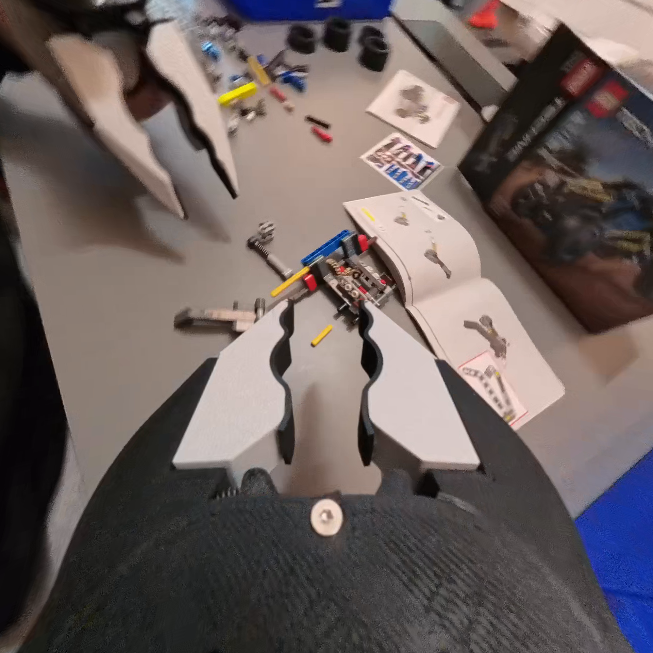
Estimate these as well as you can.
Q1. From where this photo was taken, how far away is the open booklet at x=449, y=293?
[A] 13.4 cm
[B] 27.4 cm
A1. [B]

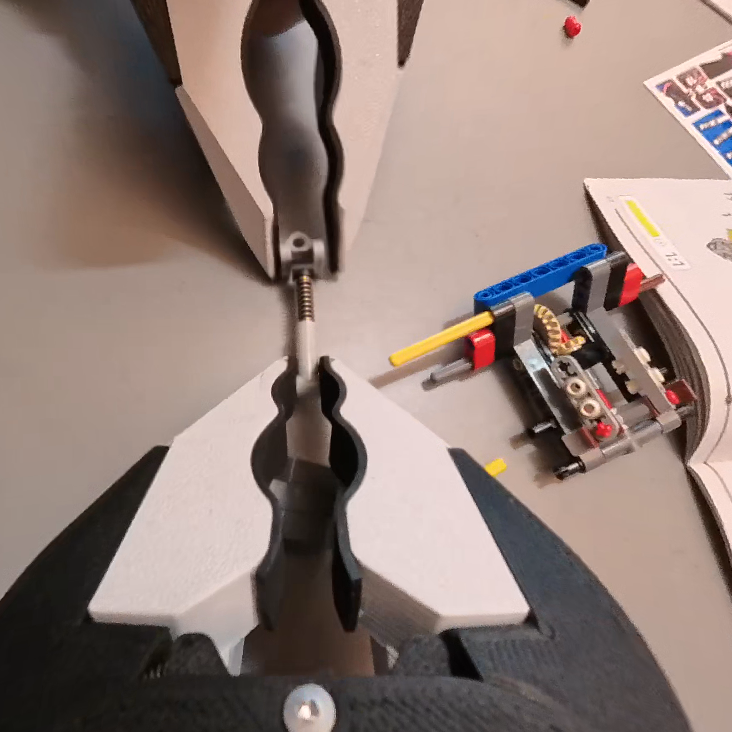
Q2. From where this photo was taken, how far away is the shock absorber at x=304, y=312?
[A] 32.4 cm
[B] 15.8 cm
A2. [B]

